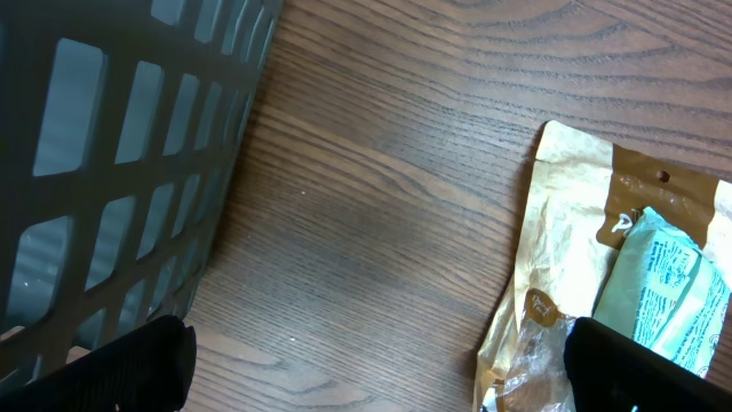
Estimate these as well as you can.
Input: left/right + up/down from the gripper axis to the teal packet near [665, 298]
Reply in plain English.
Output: You'd move 157 mm to the right and 56 mm down.
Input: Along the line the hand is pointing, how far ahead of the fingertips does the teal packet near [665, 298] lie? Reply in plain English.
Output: 82 mm in the pointing direction.
